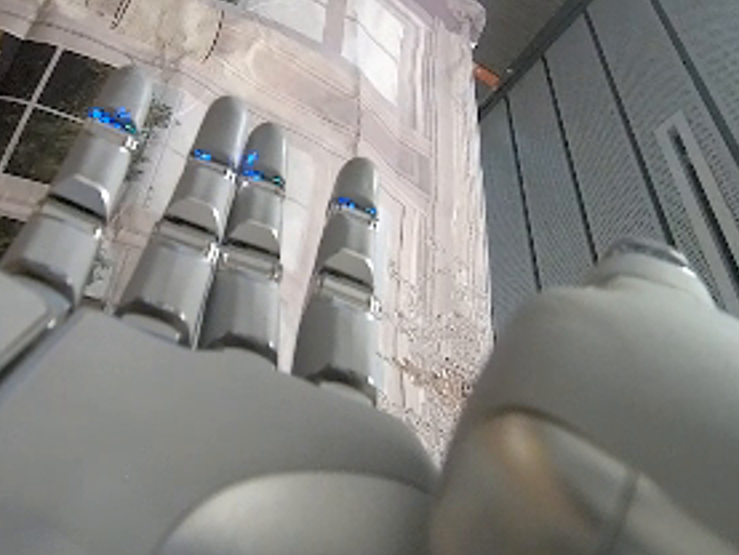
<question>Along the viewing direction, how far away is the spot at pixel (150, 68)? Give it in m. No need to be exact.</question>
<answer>About 0.59 meters</answer>
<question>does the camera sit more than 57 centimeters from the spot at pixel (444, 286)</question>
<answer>Yes</answer>
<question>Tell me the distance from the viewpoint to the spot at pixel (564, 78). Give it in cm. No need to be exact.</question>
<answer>About 219 centimeters</answer>
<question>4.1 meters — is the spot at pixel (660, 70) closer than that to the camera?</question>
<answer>Yes</answer>
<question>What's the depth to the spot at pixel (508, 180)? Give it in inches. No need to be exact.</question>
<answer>About 89 inches</answer>
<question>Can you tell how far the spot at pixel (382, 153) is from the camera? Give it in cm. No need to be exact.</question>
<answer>About 77 centimeters</answer>
